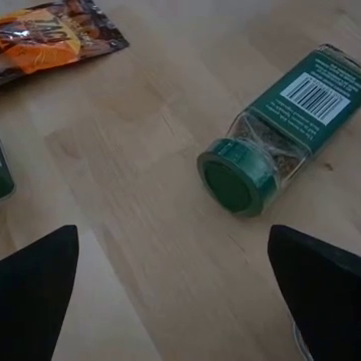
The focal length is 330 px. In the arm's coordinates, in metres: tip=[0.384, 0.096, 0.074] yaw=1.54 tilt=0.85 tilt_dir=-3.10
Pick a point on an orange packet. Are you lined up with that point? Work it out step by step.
Orange packet: at (35, 41)
Where the gripper would land if lowered vertically: (172, 282)
Offset right in the picture ≈ -0.094 m
Offset up in the picture ≈ 0.171 m
Picture right, in the arm's axes = (cos(yaw), sin(yaw)) = (cos(1.54), sin(1.54)) = (0.031, 1.000)
Picture up, in the arm's axes = (-sin(yaw), cos(yaw)) = (-1.000, 0.031)
Move = offset right × picture right + offset up × picture up = -0.094 × (0.031, 1.000) + 0.171 × (-1.000, 0.031) = (-0.174, -0.089) m
Target = tip + move = (0.384, 0.096) + (-0.174, -0.089) = (0.210, 0.007) m
Length of the move = √((-0.174)² + (-0.089)²) = 0.195 m
Lined up (within 0.02 m)? 0.195 ≥ 0.02, so no
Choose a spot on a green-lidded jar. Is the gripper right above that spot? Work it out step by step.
Green-lidded jar: at (291, 124)
Where the gripper would land if lowered vertically: (172, 282)
Offset right in the picture ≈ 0.065 m
Offset up in the picture ≈ 0.070 m
Picture right, in the arm's axes = (cos(yaw), sin(yaw)) = (cos(1.54), sin(1.54)) = (0.031, 1.000)
Picture up, in the arm's axes = (-sin(yaw), cos(yaw)) = (-1.000, 0.031)
Move = offset right × picture right + offset up × picture up = 0.065 × (0.031, 1.000) + 0.070 × (-1.000, 0.031) = (-0.068, 0.067) m
Target = tip + move = (0.384, 0.096) + (-0.068, 0.067) = (0.316, 0.163) m
Length of the move = √((-0.068)² + 0.067²) = 0.095 m
Lined up (within 0.02 m)? 0.095 ≥ 0.02, so no
